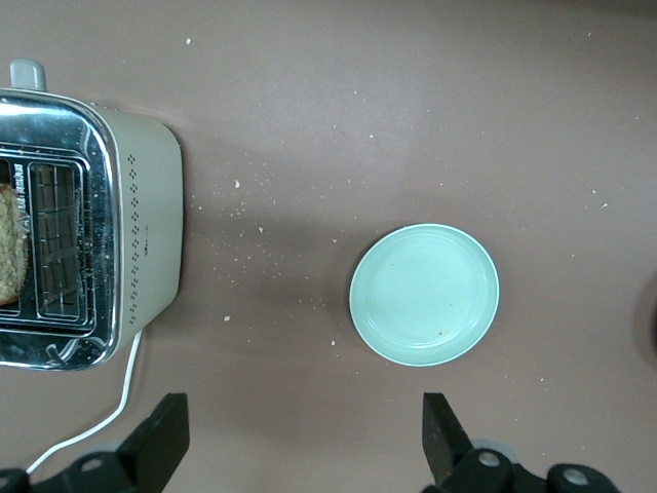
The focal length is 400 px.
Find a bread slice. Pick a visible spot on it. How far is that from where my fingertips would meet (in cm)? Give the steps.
Where the fingertips would meet: at (306, 401), depth: about 16.4 cm
Bread slice: at (12, 233), depth: about 34.2 cm
Ahead = object depth - fingertip depth = 34.2 - 16.4 = 17.8 cm
Right of the fingertips: about -26.6 cm
Down from the fingertips: about -7.7 cm
Straight-line distance = sqrt(ahead^2 + right^2 + down^2) = sqrt(17.8^2 + (-26.6)^2 + (-7.7)^2) = 32.9 cm
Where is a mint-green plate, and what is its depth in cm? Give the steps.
Pixel: (425, 287)
Edge pixels: (371, 348), (476, 242)
Size in pixels = sqrt((476 - 371)^2 + (348 - 242)^2) = 149 px
Physical size: about 19.8 cm
Distance = focal length * physical size / size in pixels = 400 * 19.8 / 149 = 53.2 cm
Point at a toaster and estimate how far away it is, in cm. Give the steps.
Pixel: (92, 172)
Edge pixels: (91, 104), (91, 366)
Size in pixels = 366 - 104 = 262 px
Physical size: about 23.4 cm
Distance = focal length * physical size / size in pixels = 400 * 23.4 / 262 = 35.7 cm
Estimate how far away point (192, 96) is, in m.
0.49
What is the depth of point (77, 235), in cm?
33.8
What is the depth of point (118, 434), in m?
0.59
